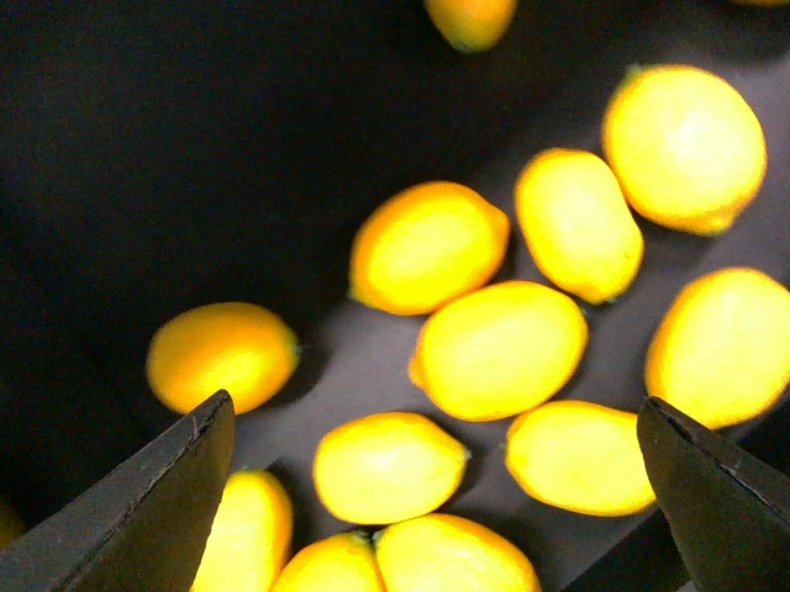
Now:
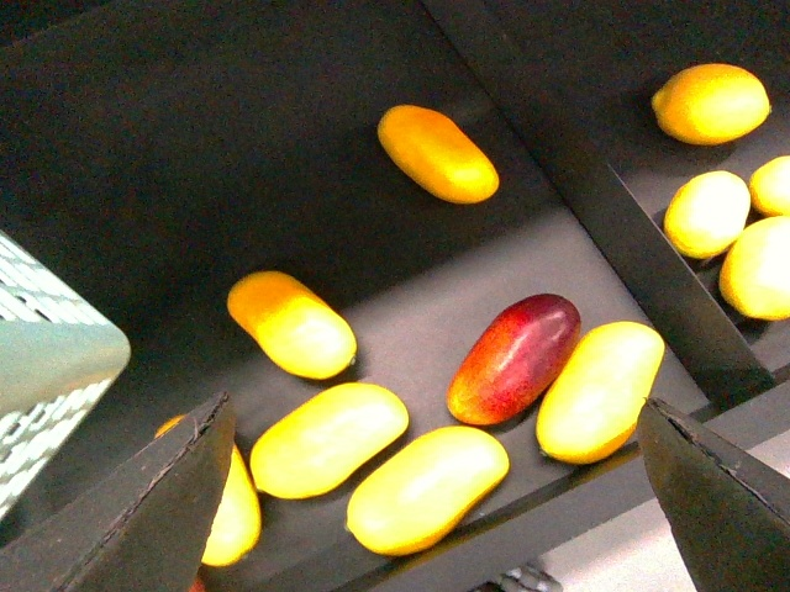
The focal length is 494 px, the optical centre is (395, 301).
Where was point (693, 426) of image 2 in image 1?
on the gripper
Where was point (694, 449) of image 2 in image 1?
on the gripper
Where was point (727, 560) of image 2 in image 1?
on the gripper
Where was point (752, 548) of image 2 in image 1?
on the gripper
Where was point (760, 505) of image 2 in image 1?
on the gripper
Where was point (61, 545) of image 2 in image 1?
on the gripper
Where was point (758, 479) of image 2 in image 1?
on the gripper
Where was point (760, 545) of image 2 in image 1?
on the gripper
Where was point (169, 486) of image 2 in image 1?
on the gripper
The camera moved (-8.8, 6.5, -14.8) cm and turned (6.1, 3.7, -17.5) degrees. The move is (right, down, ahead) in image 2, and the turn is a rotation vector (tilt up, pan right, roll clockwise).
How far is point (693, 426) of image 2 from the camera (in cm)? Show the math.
Same point in image 1: it moves with the camera, so can't triangulate
Depth ≈ 8.7 cm
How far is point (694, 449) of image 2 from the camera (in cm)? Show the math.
Same point in image 1: it moves with the camera, so can't triangulate
Depth ≈ 8.2 cm
